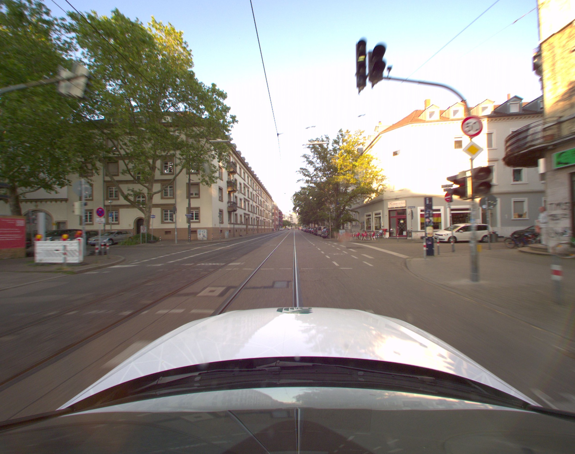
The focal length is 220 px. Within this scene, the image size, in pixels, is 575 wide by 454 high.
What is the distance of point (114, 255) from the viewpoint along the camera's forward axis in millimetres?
13902

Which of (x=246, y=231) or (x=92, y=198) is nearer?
(x=92, y=198)

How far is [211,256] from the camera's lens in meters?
12.1

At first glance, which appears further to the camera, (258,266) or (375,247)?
(375,247)

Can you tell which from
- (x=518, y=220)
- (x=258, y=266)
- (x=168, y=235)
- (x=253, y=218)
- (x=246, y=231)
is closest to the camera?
(x=258, y=266)

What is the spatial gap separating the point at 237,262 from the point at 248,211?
135 feet

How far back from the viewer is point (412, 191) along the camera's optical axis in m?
22.7

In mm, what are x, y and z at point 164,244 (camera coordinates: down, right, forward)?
(1874, -13148, 22225)

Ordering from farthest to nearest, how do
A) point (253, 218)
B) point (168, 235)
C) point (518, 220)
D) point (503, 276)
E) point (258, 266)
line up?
point (253, 218) > point (168, 235) > point (518, 220) > point (258, 266) > point (503, 276)

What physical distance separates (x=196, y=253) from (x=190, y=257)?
5.16ft

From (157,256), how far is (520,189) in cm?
3246

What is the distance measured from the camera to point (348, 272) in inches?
286

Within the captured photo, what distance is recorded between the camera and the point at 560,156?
8.22m

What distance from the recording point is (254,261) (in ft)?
32.6

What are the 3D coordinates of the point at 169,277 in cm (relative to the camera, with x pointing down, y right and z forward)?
(164, -393, 694)

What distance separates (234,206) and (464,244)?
96.8 ft

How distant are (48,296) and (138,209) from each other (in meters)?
27.1

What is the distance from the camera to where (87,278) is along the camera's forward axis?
731 centimetres

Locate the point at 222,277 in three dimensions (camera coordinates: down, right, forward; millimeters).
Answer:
(1592, -2128, 6656)

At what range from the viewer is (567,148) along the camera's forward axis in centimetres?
796

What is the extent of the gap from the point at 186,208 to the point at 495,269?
96.3 ft

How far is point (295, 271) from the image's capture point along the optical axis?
758 centimetres

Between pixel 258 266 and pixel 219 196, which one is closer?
pixel 258 266
